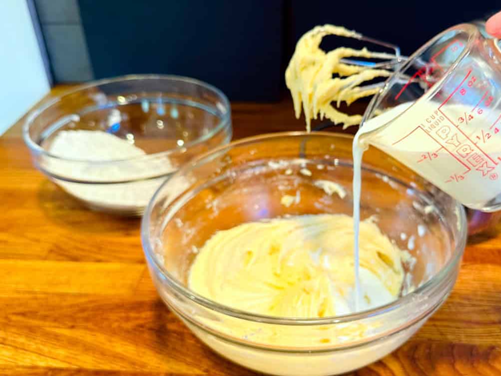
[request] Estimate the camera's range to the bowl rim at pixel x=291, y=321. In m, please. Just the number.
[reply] 0.446
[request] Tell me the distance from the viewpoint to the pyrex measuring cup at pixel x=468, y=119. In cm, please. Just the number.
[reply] 44.9
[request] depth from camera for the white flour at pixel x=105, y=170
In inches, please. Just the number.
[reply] 24.4
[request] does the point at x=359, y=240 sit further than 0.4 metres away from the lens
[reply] Yes.
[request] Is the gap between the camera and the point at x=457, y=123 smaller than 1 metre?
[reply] Yes.
